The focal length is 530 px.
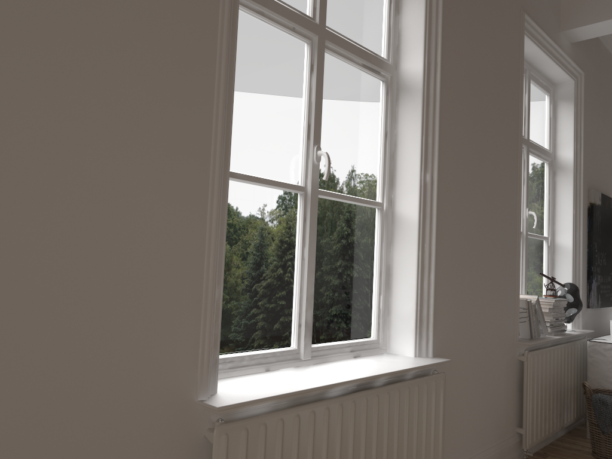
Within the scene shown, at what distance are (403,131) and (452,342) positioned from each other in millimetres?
994

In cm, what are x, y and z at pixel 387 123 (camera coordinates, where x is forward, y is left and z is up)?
(241, -37, 48)

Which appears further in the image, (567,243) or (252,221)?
(567,243)

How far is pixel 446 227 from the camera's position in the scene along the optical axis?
242 cm

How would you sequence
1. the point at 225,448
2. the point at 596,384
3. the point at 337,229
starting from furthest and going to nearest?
the point at 596,384
the point at 337,229
the point at 225,448

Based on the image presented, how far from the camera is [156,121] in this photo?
4.36 feet

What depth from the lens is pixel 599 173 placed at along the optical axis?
432cm

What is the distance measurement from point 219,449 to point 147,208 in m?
0.64

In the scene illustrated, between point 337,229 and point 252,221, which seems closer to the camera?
point 252,221

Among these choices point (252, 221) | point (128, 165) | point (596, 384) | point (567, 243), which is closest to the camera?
point (128, 165)

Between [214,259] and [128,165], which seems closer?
[128,165]

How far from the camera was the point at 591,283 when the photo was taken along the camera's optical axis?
13.1 feet

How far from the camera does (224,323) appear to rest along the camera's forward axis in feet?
5.71

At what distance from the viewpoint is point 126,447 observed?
1.26m

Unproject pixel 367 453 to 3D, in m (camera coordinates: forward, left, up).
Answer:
(1.83, -0.21, -0.77)

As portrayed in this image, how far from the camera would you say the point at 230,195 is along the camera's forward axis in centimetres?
177

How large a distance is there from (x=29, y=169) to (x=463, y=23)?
217cm

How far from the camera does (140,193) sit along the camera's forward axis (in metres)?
1.29

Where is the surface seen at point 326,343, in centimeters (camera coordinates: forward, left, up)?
(210, -8, -45)

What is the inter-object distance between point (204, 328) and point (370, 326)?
3.54 feet

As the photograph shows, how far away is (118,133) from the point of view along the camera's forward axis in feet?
4.11

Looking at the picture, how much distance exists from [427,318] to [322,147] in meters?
0.87

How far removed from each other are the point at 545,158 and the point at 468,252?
1.80m
